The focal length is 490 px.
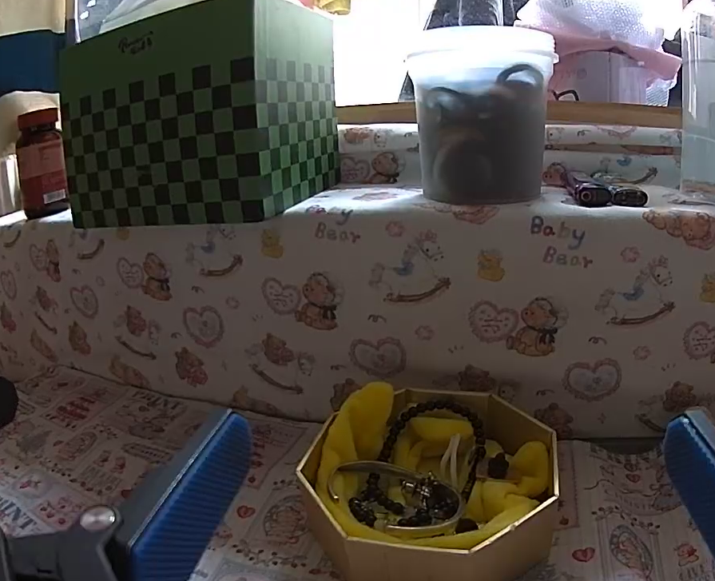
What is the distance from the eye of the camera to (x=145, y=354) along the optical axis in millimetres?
367

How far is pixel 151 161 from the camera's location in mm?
277

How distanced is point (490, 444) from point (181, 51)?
0.282 meters

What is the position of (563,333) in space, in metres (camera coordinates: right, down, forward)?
(0.117, 0.026, 0.262)

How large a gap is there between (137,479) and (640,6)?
546mm

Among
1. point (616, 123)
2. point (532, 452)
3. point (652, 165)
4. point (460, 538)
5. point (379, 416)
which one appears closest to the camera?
point (460, 538)

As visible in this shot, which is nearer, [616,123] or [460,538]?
[460,538]

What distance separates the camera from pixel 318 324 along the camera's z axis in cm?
30.4

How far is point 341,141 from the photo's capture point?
37.3cm

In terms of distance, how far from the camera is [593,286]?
246 mm

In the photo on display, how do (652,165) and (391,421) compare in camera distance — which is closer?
(391,421)

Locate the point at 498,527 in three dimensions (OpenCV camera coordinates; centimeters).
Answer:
(5.3, 9.6, 17.5)

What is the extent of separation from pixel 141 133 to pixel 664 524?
14.48 inches

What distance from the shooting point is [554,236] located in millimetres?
244

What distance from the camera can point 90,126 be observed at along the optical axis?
11.14 inches

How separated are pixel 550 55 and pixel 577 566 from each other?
0.272 meters

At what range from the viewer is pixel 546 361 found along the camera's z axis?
26.8cm

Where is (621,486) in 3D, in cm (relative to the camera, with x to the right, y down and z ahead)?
(14.0, 11.1, 22.5)

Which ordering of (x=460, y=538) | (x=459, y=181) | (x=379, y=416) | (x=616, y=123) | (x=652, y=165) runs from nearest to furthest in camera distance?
1. (x=460, y=538)
2. (x=379, y=416)
3. (x=459, y=181)
4. (x=652, y=165)
5. (x=616, y=123)

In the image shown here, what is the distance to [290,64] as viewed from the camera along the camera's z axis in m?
0.275

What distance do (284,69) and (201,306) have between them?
166 mm

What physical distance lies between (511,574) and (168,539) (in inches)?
6.37

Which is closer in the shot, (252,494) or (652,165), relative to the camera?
(252,494)
